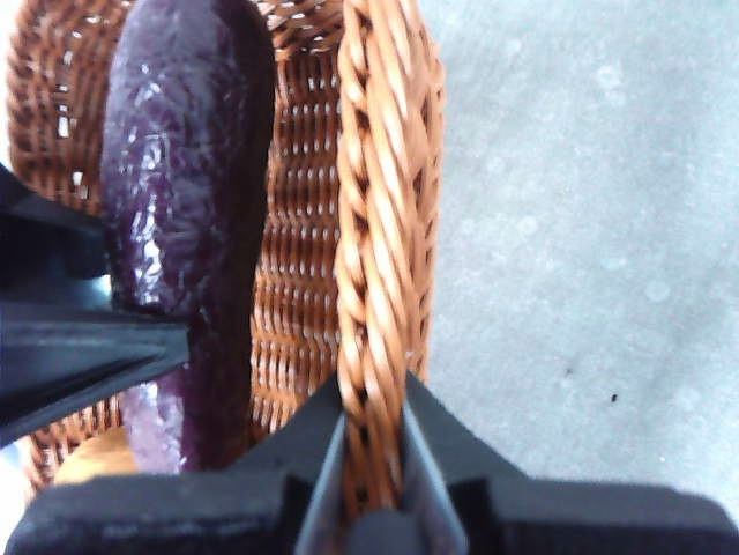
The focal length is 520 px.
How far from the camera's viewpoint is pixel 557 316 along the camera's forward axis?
287 millimetres

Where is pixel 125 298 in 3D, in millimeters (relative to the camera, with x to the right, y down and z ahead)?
(-62, 6, 128)

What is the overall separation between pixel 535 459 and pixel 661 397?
0.071 metres

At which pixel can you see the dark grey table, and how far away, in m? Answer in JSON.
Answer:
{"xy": [576, 231], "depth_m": 0.290}

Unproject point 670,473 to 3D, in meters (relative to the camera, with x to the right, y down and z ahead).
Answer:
(0.144, 0.098, 0.258)

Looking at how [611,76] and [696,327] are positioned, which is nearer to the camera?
[696,327]

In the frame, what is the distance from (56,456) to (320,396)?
0.154m

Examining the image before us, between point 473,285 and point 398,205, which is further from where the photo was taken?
point 473,285

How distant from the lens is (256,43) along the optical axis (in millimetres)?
131

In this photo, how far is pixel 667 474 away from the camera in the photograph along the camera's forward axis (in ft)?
0.849

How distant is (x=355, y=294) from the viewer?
0.099m

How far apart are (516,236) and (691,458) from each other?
142 millimetres

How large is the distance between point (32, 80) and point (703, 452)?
1.092 feet

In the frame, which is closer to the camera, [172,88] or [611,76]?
[172,88]

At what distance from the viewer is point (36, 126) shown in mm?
197

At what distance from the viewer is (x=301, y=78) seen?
0.197 metres

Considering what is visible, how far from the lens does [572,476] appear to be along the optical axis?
0.897 feet

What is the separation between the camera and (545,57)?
0.311 m
